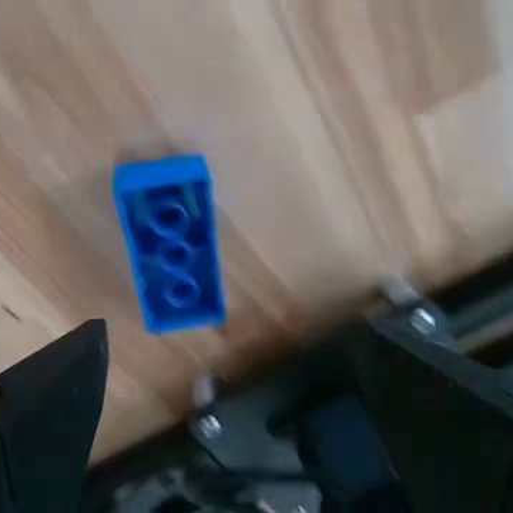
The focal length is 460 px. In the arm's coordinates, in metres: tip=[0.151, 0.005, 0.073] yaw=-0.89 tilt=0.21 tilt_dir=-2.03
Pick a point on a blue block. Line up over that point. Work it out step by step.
Blue block: at (163, 187)
Spot straight below the gripper: (206, 215)
Error right in the picture ≈ -0.015 m
Error up in the picture ≈ 0.010 m
Picture right, in the arm's axes = (cos(yaw), sin(yaw)) = (cos(-0.89), sin(-0.89)) = (0.629, -0.777)
Picture up, in the arm's axes = (-sin(yaw), cos(yaw)) = (0.777, 0.629)
Move = error right * picture right + error up * picture up = -0.015 * (0.629, -0.777) + 0.010 * (0.777, 0.629) = (-0.002, 0.018) m
Goal = tip + move = (0.151, 0.005) + (-0.002, 0.018) = (0.149, 0.023) m
Length of the move = sqrt((-0.002)^2 + 0.018^2) = 0.018 m
Lined up already (within 0.02 m)? 0.018 < 0.02, so yes
